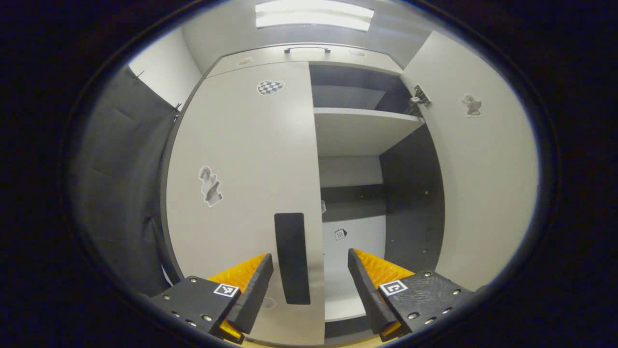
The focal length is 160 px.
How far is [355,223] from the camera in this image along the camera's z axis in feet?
1.56

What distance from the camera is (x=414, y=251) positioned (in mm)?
295

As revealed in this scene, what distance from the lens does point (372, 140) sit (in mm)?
381

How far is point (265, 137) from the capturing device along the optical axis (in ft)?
0.76

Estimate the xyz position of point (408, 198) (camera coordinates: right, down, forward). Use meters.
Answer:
(0.278, 0.069, 0.355)

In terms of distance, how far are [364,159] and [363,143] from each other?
0.13m

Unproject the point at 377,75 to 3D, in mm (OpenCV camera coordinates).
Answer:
(185, -299, 289)

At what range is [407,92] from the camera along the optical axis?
272mm

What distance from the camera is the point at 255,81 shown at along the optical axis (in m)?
0.26

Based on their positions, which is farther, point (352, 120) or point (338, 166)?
point (338, 166)

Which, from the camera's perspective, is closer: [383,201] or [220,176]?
[220,176]

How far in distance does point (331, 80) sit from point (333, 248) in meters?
0.57

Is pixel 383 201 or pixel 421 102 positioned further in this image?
pixel 383 201

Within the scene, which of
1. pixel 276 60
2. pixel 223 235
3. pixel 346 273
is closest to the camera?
pixel 223 235

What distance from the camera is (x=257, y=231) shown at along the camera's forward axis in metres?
0.20

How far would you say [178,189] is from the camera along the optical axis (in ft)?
0.70

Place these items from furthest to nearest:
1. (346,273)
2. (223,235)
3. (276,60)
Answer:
(346,273), (276,60), (223,235)

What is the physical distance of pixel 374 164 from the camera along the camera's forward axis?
515mm

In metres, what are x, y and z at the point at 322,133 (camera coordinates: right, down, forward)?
(0.035, -0.111, 0.337)

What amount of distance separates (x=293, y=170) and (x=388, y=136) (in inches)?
11.43

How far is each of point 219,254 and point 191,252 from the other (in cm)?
6.8

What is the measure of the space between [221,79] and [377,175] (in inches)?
23.09

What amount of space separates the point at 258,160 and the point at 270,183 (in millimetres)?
45
